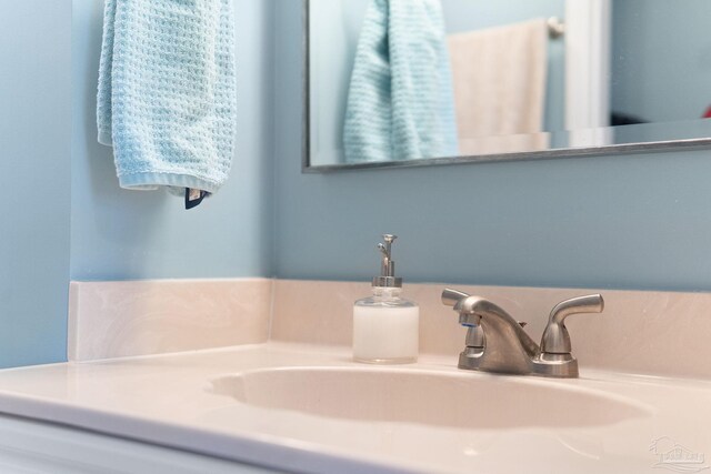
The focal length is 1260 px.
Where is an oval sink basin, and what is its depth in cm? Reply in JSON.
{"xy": [426, 397], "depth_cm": 141.3}
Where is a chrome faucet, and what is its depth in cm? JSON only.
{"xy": [513, 340], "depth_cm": 138.9}
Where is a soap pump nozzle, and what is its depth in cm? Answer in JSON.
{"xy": [387, 264], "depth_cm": 149.8}
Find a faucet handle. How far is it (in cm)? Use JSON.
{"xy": [558, 324], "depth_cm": 138.3}
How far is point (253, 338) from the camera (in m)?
1.69
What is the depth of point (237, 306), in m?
1.67
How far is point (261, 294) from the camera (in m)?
1.71
